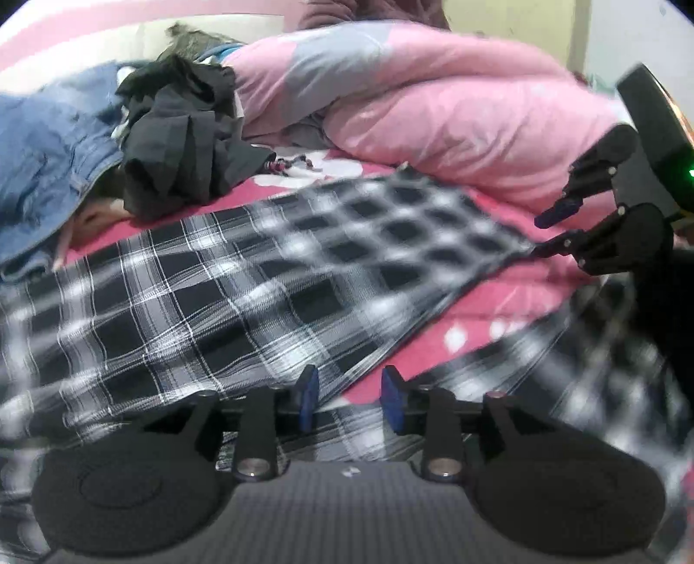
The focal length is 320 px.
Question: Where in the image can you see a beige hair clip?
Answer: Not in frame

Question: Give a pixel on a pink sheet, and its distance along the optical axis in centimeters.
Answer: [490, 304], 22.1 centimetres

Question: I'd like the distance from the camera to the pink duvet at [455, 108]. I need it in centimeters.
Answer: 36.3 centimetres

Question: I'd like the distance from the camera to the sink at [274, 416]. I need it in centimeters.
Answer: No sink in view

